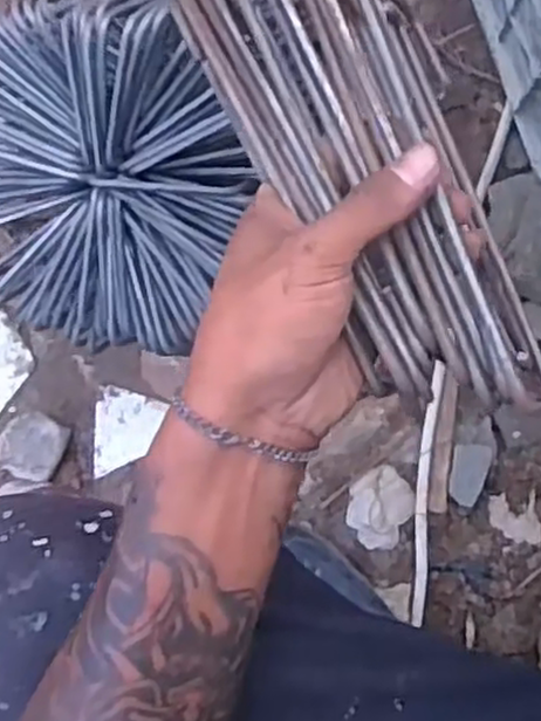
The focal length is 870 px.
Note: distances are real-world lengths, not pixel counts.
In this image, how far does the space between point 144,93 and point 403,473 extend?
35.7 centimetres

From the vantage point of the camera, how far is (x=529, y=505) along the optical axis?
2.206ft

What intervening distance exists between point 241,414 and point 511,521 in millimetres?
438

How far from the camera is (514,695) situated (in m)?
0.421

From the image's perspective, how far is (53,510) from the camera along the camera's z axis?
39.8 cm

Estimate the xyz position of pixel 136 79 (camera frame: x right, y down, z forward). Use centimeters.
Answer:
(-7.5, -15.9, 48.9)

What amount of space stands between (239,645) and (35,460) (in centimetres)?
45.5

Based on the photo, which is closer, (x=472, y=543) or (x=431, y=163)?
(x=431, y=163)

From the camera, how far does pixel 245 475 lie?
30.9 centimetres

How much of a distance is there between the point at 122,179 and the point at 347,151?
220mm

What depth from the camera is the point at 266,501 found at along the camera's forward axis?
31.8cm

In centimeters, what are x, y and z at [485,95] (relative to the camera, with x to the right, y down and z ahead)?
(16.9, -20.9, 66.7)

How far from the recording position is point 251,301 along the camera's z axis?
11.52 inches

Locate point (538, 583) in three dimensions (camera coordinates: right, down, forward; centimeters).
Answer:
(20.7, 17.2, 67.0)

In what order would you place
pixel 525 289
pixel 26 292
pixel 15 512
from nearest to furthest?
pixel 15 512, pixel 26 292, pixel 525 289

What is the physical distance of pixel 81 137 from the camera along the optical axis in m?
0.518

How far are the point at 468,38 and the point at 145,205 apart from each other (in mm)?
319

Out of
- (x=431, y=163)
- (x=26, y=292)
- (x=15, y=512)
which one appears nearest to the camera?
(x=431, y=163)

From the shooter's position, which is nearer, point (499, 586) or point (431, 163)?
point (431, 163)

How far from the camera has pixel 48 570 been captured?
0.375 metres

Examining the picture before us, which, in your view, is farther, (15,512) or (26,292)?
(26,292)

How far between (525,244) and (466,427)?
0.149 m

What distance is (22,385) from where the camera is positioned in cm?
78.7
